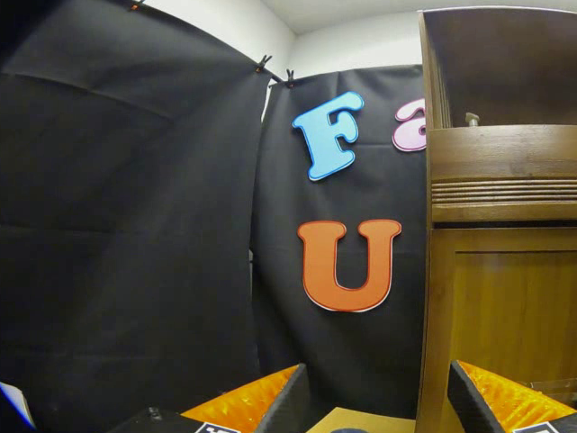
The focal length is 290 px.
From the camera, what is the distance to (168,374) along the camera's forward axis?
1.782ft

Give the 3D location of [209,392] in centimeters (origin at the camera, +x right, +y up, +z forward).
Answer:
(-24.5, -47.5, 58.9)

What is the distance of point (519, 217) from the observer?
242 mm

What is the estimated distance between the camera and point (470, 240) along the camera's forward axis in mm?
276

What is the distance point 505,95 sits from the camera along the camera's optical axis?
0.578 metres

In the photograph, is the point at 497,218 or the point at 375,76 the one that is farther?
the point at 375,76

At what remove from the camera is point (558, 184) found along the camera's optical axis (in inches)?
8.65

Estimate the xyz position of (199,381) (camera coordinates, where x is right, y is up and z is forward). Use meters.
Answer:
(-0.258, -0.432, 0.583)

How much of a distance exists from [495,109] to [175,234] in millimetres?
920

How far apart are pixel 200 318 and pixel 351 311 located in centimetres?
39.3

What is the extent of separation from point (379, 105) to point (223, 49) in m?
0.571

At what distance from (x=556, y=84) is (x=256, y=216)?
0.976 metres

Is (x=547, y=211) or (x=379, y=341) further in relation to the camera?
(x=379, y=341)

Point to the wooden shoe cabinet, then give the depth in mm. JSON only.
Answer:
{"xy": [534, 183], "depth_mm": 239}

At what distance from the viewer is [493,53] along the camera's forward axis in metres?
0.471

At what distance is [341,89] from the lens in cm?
91.6

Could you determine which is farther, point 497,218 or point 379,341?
point 379,341

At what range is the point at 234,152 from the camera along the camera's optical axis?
2.628ft
